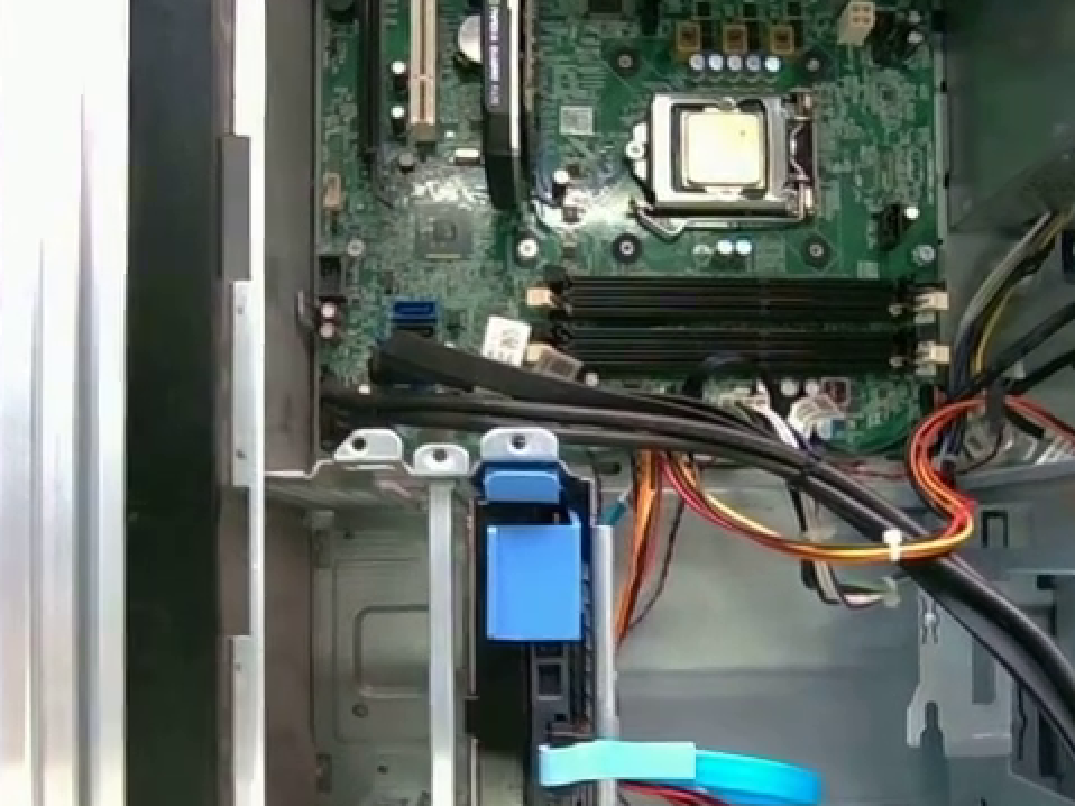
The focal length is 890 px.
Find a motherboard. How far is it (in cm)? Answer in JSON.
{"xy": [645, 187], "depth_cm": 34.5}
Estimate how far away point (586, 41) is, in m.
0.348
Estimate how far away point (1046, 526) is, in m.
0.284
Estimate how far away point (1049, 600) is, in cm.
35.4
